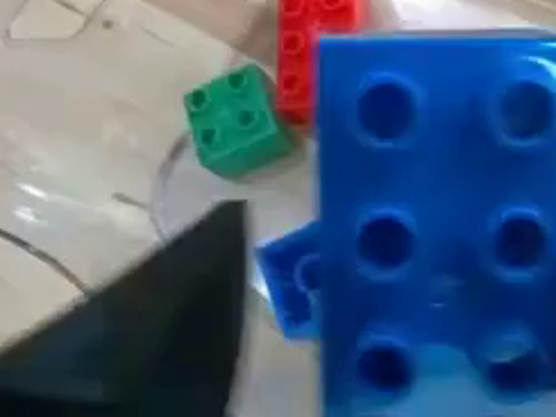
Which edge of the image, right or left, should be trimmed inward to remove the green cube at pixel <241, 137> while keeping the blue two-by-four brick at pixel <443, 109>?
left
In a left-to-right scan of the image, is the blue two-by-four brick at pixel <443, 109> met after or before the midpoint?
after
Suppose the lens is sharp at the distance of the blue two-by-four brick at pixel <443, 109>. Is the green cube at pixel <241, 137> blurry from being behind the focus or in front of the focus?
behind the focus
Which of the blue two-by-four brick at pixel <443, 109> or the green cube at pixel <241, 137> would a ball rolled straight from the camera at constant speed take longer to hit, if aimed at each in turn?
the green cube
